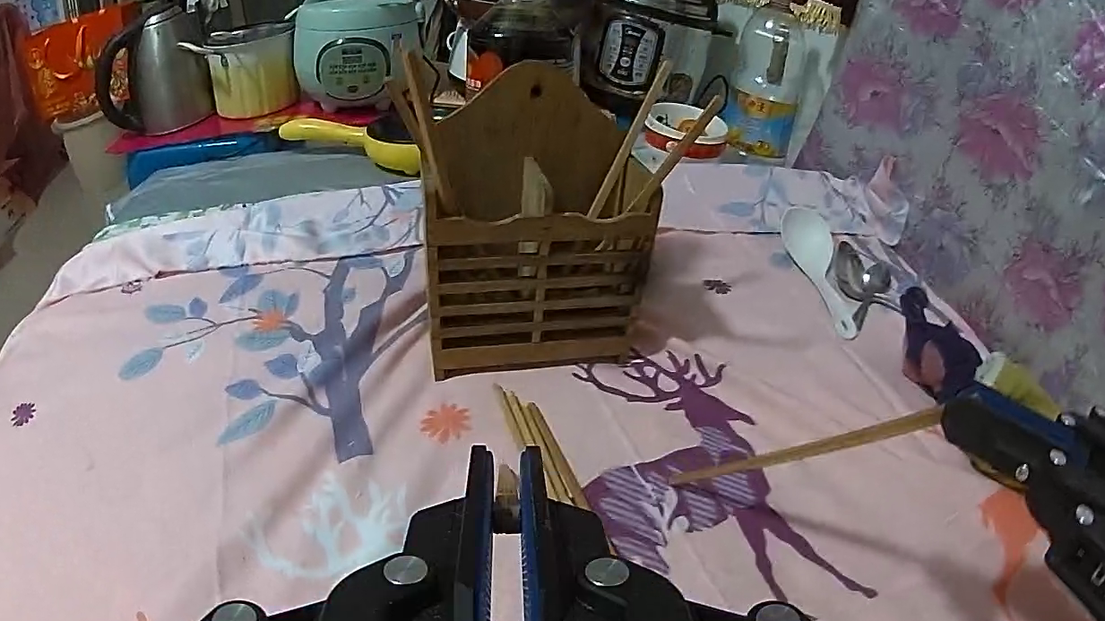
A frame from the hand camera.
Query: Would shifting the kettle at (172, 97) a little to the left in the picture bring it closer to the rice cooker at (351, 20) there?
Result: No
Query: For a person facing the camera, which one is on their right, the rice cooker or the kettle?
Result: The kettle
